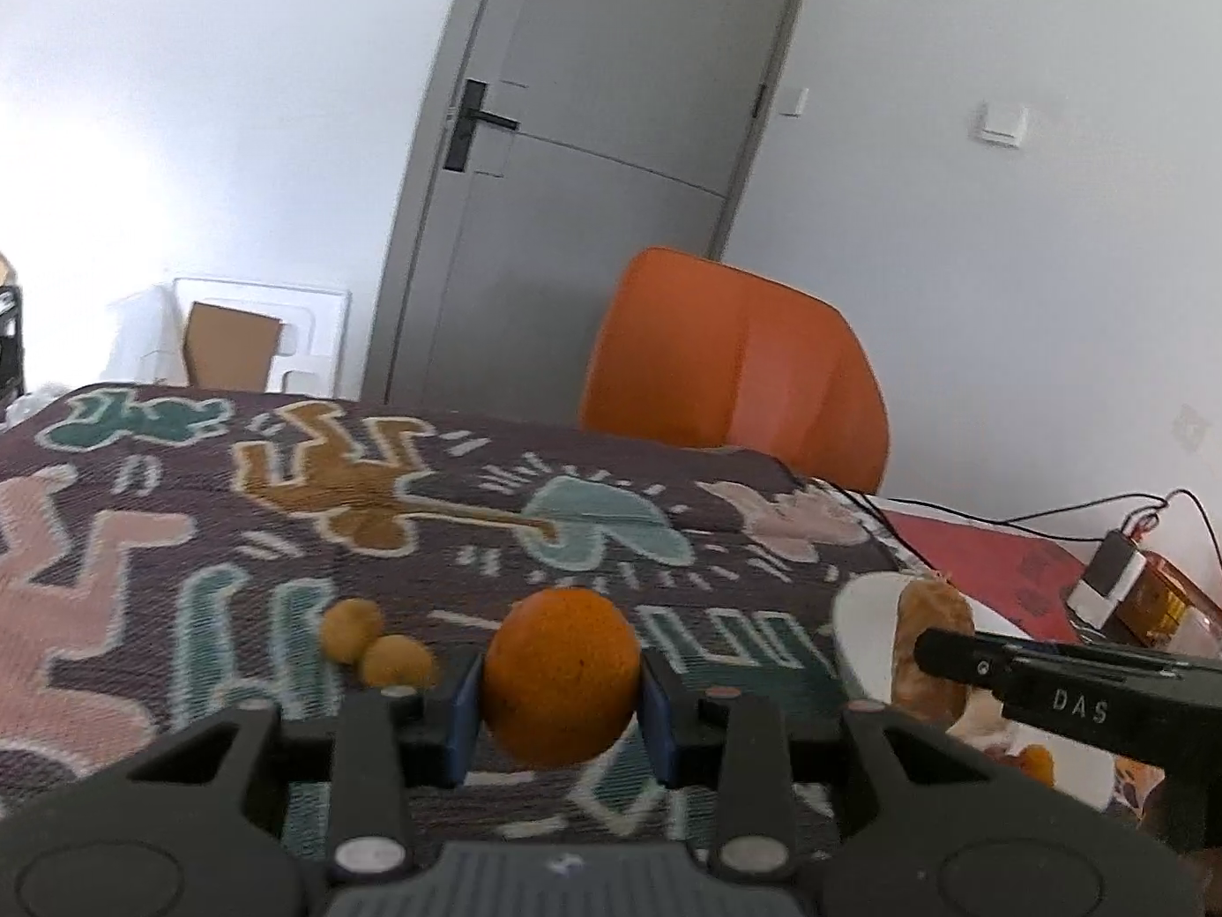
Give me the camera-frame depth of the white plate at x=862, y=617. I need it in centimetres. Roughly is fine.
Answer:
34 centimetres.
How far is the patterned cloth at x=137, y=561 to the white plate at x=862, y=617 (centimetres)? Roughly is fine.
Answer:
38 centimetres.
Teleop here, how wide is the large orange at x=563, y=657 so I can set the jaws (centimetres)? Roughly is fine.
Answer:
3 centimetres.
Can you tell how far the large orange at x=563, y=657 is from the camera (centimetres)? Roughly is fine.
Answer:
12 centimetres.
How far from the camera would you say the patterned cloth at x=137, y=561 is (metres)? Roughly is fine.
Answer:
0.26 metres.
